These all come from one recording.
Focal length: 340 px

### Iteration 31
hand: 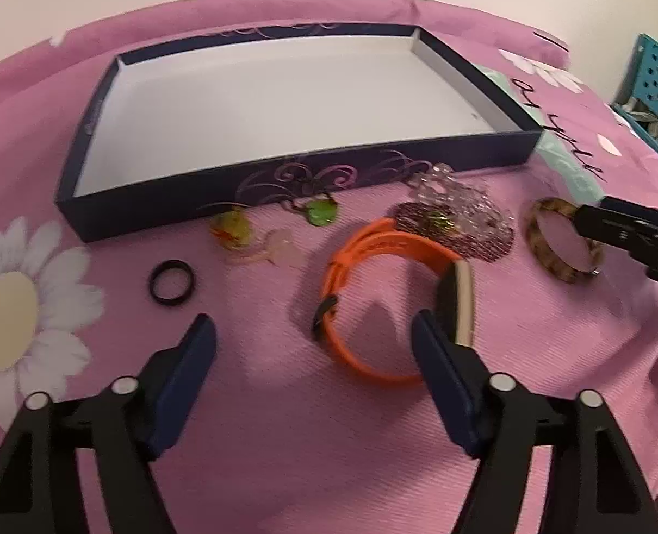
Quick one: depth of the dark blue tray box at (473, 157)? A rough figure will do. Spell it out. Eighteen centimetres
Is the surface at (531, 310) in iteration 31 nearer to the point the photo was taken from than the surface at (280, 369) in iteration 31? No

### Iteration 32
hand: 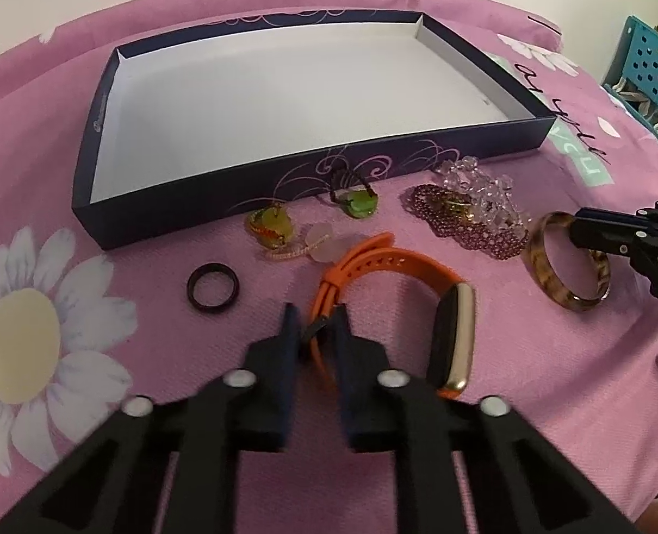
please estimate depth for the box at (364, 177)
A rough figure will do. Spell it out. Sixteen centimetres

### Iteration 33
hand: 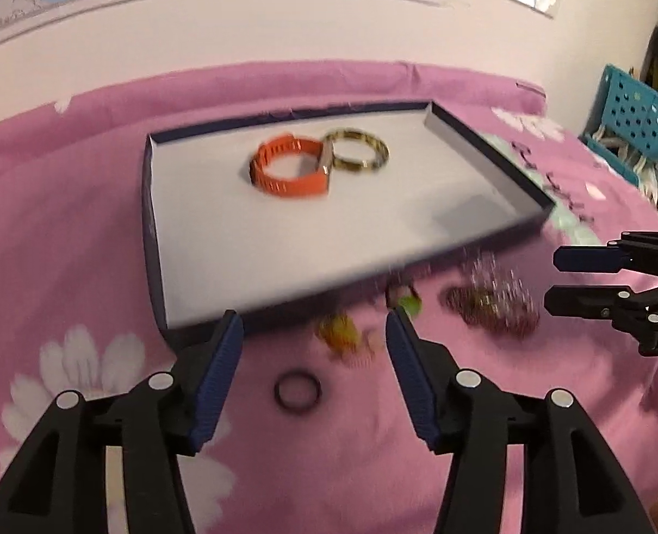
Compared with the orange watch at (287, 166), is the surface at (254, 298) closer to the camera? Yes
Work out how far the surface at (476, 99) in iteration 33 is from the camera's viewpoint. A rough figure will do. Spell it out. Forty-four centimetres
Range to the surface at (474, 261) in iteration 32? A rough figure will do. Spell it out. Fifteen centimetres

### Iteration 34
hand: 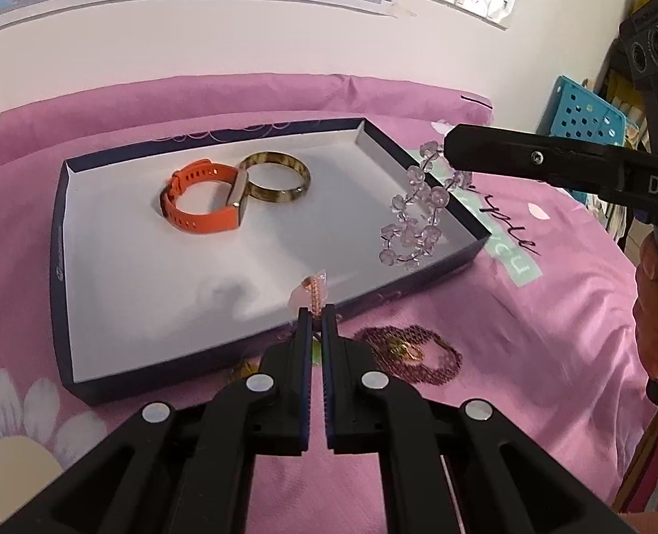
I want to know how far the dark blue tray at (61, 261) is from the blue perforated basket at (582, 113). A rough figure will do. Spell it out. Ninety-nine centimetres
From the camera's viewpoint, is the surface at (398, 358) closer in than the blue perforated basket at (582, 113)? Yes
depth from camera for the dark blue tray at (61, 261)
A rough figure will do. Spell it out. Fifteen centimetres
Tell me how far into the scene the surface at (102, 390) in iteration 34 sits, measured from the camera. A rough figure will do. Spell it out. Twelve centimetres

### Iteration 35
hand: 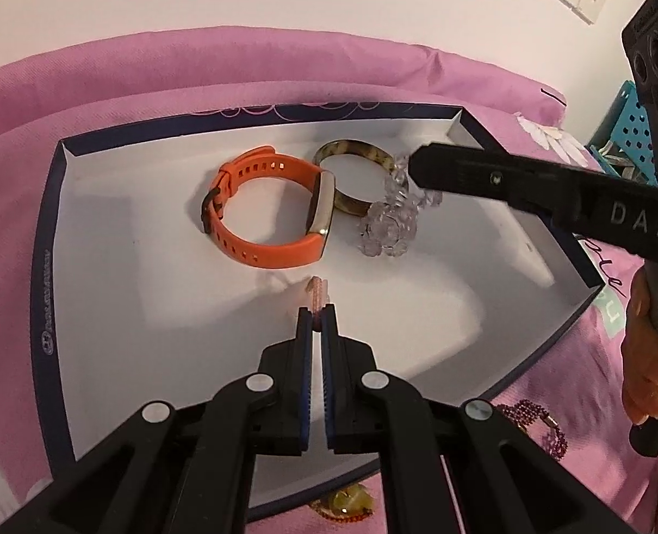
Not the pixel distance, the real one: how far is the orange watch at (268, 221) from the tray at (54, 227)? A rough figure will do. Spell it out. Eleven centimetres
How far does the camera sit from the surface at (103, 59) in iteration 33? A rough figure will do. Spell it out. Twenty-four centimetres
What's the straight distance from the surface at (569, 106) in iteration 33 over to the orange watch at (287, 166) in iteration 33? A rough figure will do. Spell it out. Seventy-five centimetres

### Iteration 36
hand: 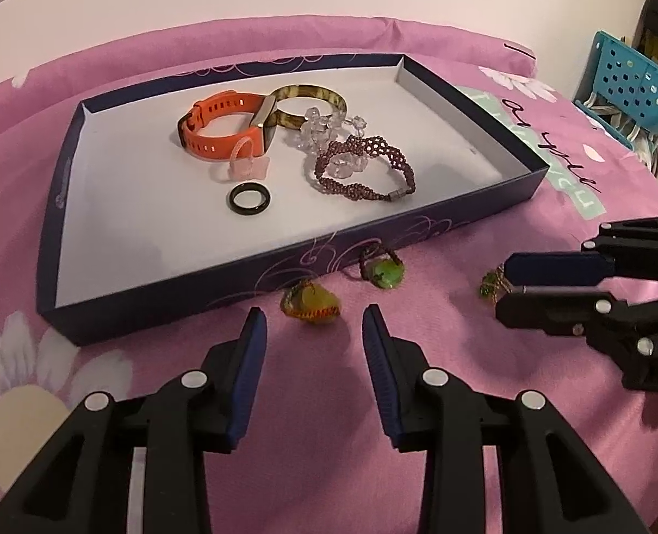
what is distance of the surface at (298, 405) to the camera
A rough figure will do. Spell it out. Twelve centimetres
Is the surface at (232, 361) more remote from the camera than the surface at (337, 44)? No
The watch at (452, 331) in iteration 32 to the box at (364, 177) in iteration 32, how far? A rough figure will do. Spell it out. Nine centimetres
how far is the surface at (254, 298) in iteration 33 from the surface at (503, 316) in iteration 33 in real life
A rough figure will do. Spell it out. Fifteen centimetres
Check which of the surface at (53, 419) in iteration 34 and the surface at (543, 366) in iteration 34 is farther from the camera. The surface at (543, 366) in iteration 34
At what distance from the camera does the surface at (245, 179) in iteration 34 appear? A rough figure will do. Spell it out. Twenty-three centimetres
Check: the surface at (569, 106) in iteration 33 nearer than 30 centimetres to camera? No
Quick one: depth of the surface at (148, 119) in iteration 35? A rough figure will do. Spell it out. Fifteen centimetres
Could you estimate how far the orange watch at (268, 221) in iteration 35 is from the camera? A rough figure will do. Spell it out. Seventeen centimetres
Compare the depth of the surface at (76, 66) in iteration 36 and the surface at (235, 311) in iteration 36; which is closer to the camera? The surface at (235, 311) in iteration 36
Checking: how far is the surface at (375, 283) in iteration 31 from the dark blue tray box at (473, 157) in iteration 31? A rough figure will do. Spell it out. Ten centimetres
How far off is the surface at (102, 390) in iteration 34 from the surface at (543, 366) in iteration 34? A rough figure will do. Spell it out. Twenty-eight centimetres
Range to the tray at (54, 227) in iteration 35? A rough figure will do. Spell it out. Eleven centimetres
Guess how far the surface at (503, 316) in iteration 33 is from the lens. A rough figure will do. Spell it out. Nineteen centimetres
